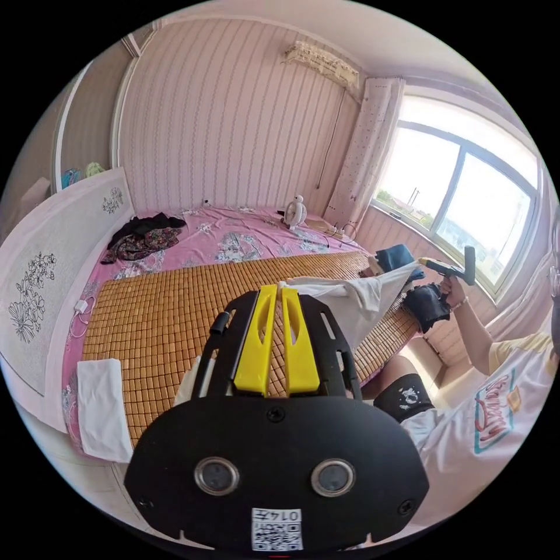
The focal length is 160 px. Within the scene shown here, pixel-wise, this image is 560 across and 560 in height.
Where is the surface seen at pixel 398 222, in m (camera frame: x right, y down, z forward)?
(1.864, -1.023, 2.125)

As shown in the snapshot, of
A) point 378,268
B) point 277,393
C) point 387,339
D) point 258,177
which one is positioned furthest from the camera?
point 258,177

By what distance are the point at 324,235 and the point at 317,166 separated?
4.932ft

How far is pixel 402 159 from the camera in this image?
178.7cm

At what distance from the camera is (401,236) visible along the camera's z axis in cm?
213.2

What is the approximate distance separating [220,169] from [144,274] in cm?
186.6

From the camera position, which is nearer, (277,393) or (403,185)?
(277,393)

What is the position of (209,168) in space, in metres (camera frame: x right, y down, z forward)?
(-1.034, -1.680, 1.854)

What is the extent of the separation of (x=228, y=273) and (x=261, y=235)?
0.726 m

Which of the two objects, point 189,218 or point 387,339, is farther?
point 189,218

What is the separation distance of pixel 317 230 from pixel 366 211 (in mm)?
1139

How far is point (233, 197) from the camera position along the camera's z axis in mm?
2294

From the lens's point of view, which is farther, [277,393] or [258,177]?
[258,177]

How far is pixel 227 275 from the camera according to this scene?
3.844 ft

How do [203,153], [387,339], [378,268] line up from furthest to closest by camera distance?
1. [203,153]
2. [378,268]
3. [387,339]

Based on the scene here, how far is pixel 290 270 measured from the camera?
1361 mm

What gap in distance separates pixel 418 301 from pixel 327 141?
9.396 ft

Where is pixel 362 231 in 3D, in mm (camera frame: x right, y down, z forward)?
(1485, -1002, 2714)

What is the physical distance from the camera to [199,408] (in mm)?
45

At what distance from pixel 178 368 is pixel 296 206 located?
1.964 m

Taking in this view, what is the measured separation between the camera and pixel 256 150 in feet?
6.301

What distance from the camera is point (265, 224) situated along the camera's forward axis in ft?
6.513

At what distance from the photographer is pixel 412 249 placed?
1987 millimetres
